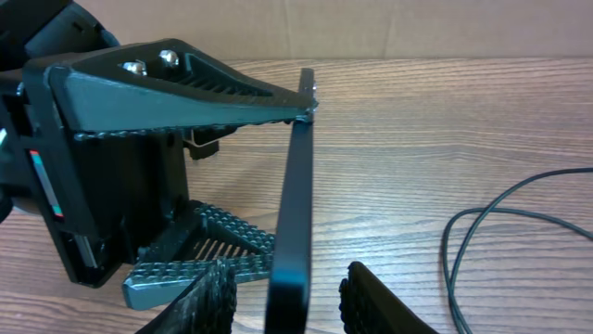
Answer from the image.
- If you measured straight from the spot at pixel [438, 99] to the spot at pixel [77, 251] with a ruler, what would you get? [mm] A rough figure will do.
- 435 mm.
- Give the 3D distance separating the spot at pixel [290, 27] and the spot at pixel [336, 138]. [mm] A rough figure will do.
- 177 mm.
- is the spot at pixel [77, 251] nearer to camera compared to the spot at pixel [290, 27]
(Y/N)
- Y.
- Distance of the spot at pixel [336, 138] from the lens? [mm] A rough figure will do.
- 410 mm.
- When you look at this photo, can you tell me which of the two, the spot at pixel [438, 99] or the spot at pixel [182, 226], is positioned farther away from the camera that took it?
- The spot at pixel [438, 99].
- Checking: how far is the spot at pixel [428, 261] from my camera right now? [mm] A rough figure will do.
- 328 mm.
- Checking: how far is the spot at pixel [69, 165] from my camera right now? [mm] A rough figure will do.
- 101 mm.
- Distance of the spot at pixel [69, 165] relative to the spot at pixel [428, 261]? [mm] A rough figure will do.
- 335 mm.
